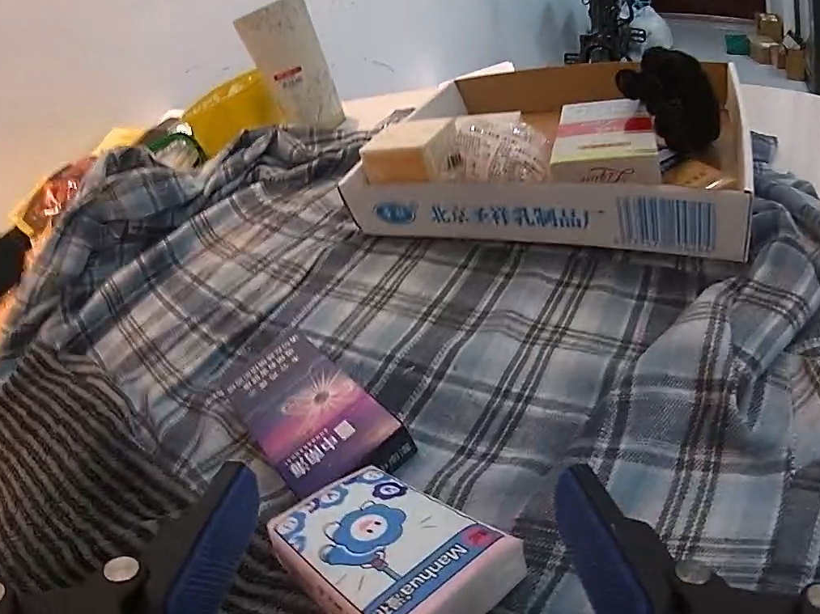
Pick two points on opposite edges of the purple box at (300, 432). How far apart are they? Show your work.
Real span ~ 5.2 cm
Edges: (267, 463), (357, 383)
Span in the image = sqrt((357 - 267)**2 + (463 - 383)**2) = 120 px
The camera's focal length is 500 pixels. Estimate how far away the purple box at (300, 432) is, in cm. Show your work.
Depth = focal length * real span / span in the image = 500 * 5.2 / 120 = 21.7 cm
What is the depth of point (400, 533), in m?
0.143
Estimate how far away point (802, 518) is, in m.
0.119
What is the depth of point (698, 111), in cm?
23.0
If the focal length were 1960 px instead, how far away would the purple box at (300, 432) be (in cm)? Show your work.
Depth = focal length * real span / span in the image = 1960 * 5.2 / 120 = 84.9 cm
